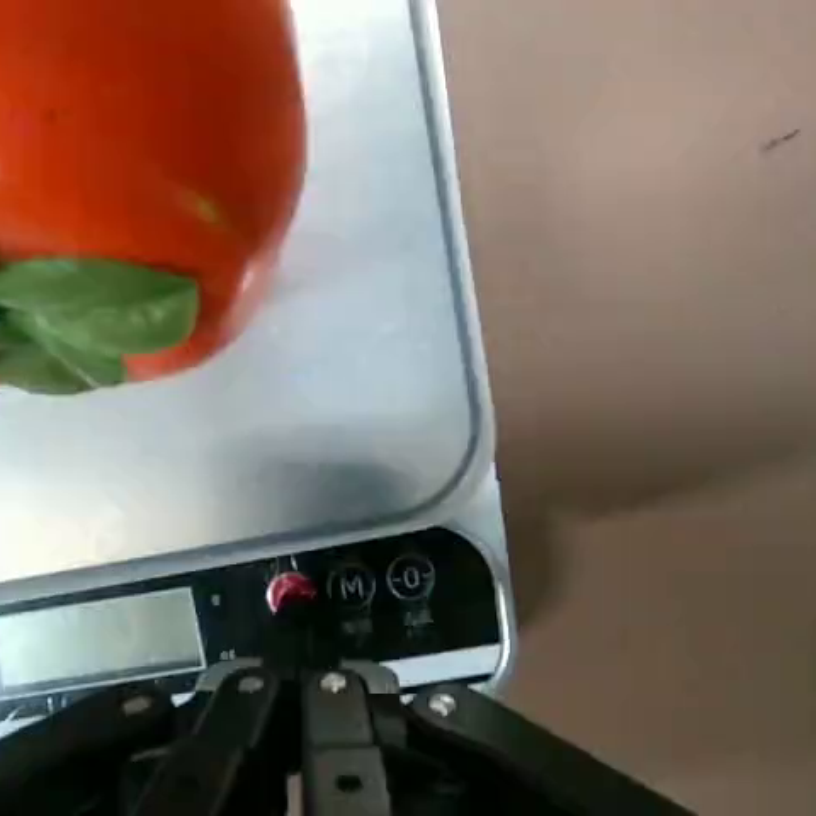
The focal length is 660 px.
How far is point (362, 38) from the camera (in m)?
0.138
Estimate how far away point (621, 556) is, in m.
0.180
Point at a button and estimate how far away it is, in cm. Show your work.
Position in the image: (410, 573)
Edges: (386, 577), (434, 577)
Size in the image = 434 - 386 = 48 px
True size ≈ 1.2 cm
Distance from the camera = focal length × true size / size in the image = 660 × 1.2 / 48 = 16.5 cm
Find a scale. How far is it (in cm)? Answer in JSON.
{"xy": [56, 551], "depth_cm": 14.3}
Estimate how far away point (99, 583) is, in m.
0.144
